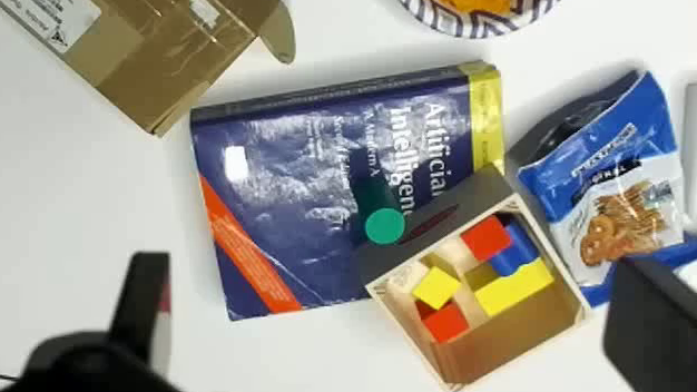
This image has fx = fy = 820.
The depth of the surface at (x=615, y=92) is 69.6 centimeters.
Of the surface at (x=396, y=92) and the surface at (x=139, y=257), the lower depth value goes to the surface at (x=139, y=257).
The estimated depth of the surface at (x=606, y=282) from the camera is 74.4 centimeters.
